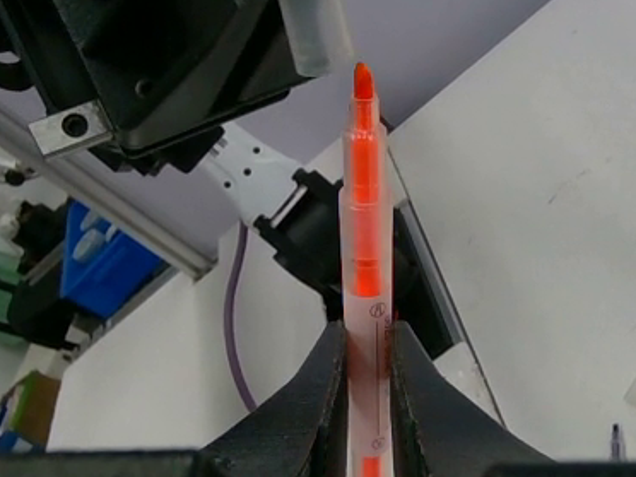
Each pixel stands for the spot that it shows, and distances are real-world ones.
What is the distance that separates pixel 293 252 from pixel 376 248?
0.40 m

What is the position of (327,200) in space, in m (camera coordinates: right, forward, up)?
(0.008, 0.523, 0.029)

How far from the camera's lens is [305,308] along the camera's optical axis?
0.70m

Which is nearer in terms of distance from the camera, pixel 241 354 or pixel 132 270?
pixel 241 354

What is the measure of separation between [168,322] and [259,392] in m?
0.27

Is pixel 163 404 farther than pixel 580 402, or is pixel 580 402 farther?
pixel 163 404

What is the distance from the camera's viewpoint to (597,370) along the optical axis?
0.43 metres

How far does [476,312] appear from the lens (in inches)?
21.16

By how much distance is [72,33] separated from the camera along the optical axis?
157 mm

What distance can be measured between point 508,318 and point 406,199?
0.22 metres

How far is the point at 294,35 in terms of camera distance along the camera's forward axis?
11.1 centimetres

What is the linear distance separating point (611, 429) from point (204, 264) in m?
0.60

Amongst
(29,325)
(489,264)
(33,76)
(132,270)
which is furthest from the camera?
(29,325)

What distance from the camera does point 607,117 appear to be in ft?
1.82

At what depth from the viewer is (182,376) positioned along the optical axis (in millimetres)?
794

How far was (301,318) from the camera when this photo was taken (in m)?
0.69

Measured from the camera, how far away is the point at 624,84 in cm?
56.3

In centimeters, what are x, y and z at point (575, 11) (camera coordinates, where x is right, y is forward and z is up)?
(26.7, 67.5, 23.6)

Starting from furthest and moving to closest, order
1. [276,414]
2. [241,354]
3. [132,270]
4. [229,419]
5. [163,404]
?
[132,270]
[163,404]
[241,354]
[229,419]
[276,414]

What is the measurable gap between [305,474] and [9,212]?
5.368 feet

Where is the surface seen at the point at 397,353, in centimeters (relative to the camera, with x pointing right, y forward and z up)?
(1.5, 12.2, -2.1)

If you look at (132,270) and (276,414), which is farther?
(132,270)

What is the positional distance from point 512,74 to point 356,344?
0.62m
